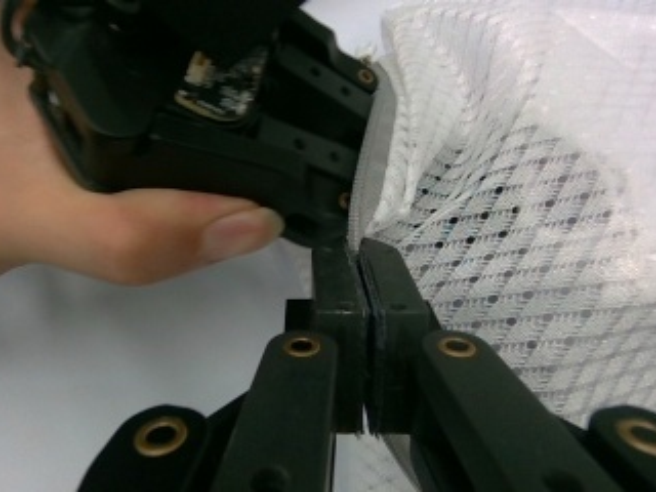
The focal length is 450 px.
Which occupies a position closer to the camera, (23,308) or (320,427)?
(320,427)

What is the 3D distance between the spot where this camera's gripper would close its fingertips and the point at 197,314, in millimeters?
107

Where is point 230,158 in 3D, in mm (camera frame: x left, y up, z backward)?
(17, 15, -77)

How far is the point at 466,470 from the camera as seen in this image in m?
0.066

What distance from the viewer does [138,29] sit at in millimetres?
72

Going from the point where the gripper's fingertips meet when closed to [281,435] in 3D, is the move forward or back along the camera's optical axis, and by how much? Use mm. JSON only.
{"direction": "back", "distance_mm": 48}

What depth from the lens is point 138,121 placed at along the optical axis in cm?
7.0

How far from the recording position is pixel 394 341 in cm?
9.8

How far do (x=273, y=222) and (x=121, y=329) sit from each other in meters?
0.140

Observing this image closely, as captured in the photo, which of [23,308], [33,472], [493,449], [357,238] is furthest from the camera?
[23,308]

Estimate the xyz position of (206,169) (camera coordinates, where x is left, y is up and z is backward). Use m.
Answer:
(0.022, 0.014, -0.078)

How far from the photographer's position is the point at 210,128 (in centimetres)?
7.7

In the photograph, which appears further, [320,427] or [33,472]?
[33,472]

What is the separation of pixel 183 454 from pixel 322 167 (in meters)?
0.077

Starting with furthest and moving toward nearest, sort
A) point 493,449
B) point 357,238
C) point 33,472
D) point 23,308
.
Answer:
point 23,308 → point 33,472 → point 357,238 → point 493,449

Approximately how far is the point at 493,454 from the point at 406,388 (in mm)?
37

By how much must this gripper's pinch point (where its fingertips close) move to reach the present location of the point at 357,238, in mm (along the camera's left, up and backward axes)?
(-4, 9, -19)

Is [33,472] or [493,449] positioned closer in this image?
[493,449]

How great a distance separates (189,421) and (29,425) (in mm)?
156

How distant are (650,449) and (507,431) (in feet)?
0.068

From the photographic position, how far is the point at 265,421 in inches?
2.65

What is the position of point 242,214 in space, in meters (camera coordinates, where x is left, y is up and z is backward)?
(0.016, 0.006, -0.084)

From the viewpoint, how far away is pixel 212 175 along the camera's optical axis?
0.079m

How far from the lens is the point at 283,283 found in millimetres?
200

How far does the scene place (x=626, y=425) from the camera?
7.0cm

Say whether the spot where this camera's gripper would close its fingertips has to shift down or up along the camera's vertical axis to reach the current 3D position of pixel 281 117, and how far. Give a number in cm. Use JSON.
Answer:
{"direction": "up", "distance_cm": 3.9}
